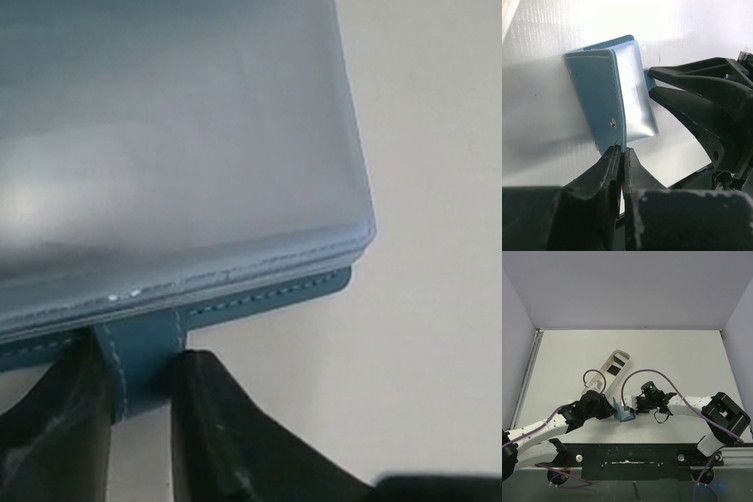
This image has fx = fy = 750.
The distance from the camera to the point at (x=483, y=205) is 0.186 meters.
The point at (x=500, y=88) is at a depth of 0.184 meters.
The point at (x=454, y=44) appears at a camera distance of 0.178 meters.
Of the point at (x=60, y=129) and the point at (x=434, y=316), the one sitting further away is the point at (x=434, y=316).
